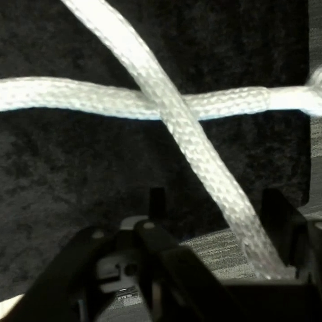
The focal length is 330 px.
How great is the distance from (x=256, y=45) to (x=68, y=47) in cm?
9.4

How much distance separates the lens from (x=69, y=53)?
15.7 centimetres

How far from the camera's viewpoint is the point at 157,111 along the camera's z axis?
15.8cm

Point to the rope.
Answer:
(174, 109)

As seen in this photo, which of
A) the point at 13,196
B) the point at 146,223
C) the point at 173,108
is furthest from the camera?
the point at 13,196

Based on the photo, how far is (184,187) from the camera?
196 millimetres

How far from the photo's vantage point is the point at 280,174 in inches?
7.74

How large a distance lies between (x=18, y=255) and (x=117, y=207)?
0.065m

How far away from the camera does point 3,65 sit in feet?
0.504

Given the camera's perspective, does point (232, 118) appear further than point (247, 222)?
Yes

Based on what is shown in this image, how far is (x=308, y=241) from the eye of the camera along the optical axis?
0.372 feet

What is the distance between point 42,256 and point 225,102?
139mm

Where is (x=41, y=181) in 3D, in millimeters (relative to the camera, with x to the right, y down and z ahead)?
(-66, 11, 179)

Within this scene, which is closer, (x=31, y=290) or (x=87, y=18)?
(x=31, y=290)

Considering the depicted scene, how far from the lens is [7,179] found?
0.174 m

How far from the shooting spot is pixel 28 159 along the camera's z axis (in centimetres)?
17.2

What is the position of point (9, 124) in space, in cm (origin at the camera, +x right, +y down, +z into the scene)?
(-7.6, -1.9, 16.4)

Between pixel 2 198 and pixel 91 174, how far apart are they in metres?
0.049
